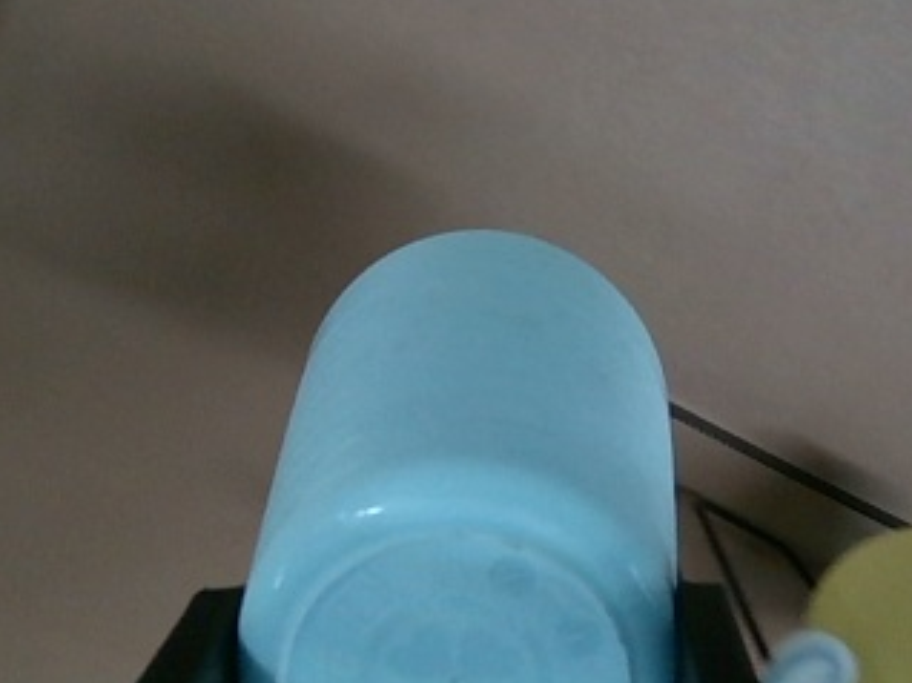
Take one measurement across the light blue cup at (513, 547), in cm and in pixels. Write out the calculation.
True span ≈ 5.4 cm
Endpoints: (258, 541), (674, 551)
Span in the image = √((674 - 258)² + (551 - 541)²) = 416 px
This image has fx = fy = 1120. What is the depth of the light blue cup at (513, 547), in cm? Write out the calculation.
Depth = focal length · true span / span in the image = 1120 · 5.4 / 416 = 14.5 cm
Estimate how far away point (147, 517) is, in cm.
40.9
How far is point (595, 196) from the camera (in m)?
0.40
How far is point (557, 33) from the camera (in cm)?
38.5
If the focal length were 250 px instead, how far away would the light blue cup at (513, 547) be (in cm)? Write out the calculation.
Depth = focal length · true span / span in the image = 250 · 5.4 / 416 = 3.2 cm
